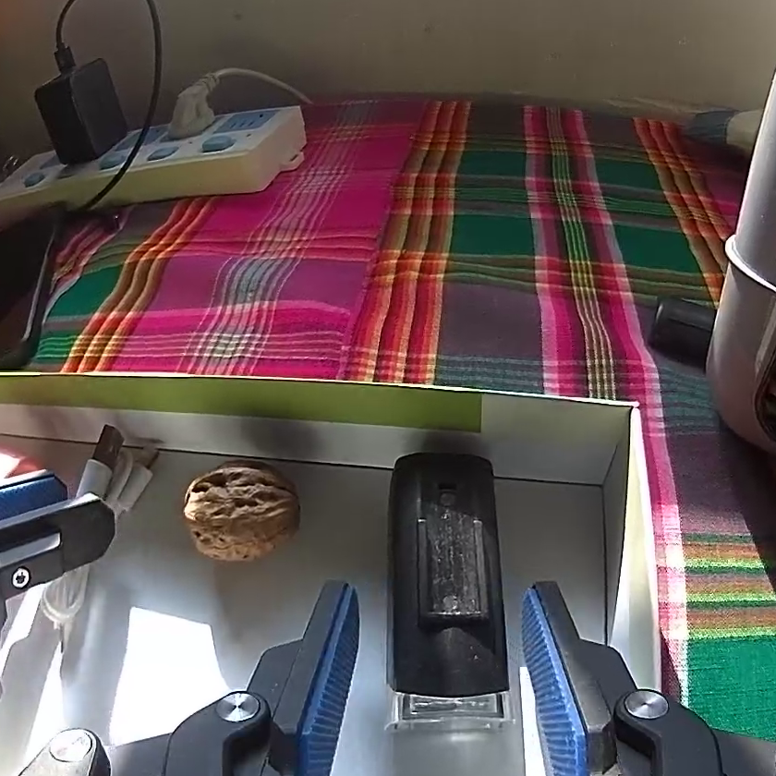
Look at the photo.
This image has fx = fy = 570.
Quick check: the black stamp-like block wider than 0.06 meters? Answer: No
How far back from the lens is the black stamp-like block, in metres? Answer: 0.12
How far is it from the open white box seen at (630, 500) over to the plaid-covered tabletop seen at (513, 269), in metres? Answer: 0.13
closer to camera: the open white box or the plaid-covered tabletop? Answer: open white box
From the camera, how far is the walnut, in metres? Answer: 0.13
